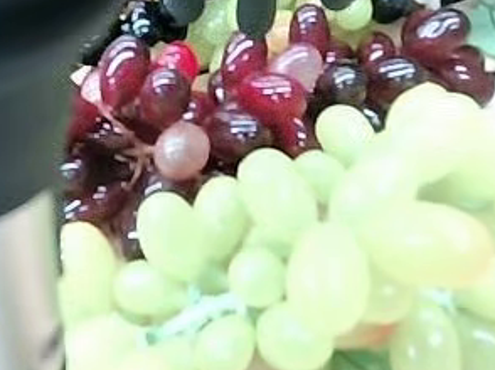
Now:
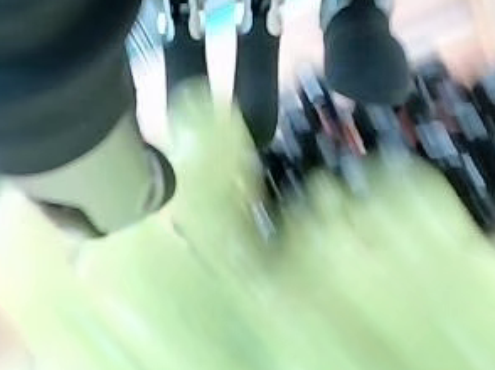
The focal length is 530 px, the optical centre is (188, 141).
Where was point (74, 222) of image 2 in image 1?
on the gripper
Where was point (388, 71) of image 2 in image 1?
moved
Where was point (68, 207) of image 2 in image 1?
on the gripper
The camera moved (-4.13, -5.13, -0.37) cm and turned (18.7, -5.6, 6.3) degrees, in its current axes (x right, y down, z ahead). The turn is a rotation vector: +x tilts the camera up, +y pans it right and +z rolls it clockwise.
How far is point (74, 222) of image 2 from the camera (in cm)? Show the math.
Same point in image 1: it moves with the camera, so can't triangulate
Depth by eye ~ 10.5 cm
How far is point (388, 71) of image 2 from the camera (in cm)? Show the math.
Same point in image 1: it moved, so can't triangulate
Depth by eye ~ 13.7 cm
